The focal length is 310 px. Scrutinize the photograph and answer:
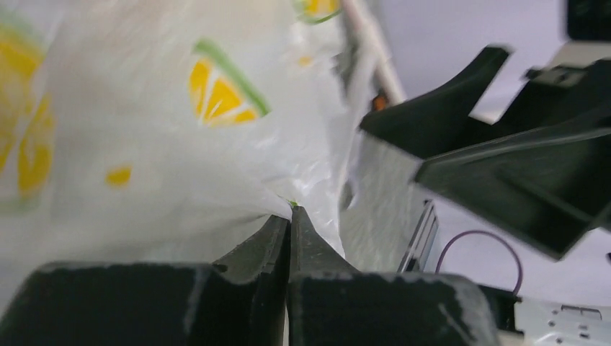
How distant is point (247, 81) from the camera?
25.1 centimetres

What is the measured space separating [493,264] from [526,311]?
0.339 m

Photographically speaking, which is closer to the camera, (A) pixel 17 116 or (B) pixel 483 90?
(A) pixel 17 116

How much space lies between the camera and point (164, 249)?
0.598ft

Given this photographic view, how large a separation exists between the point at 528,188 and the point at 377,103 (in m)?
0.341

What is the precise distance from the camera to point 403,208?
0.548m

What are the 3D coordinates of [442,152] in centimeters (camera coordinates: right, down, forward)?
(10.7, -1.8, 24.2)

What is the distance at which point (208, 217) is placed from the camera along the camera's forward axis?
0.668ft

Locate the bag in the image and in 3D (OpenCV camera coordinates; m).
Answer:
[144,145], at (-0.095, -0.018, 0.184)

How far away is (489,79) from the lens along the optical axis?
0.737ft

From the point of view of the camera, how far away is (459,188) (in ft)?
0.465

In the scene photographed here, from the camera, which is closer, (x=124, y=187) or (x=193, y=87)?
(x=124, y=187)

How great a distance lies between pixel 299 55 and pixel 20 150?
242mm

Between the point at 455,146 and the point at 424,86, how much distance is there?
0.409m

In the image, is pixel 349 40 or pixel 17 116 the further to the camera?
pixel 349 40

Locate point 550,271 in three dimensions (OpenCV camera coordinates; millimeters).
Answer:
(508, 200, 636)

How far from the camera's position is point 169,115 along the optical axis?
198 mm

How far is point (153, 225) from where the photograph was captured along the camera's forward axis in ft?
0.586
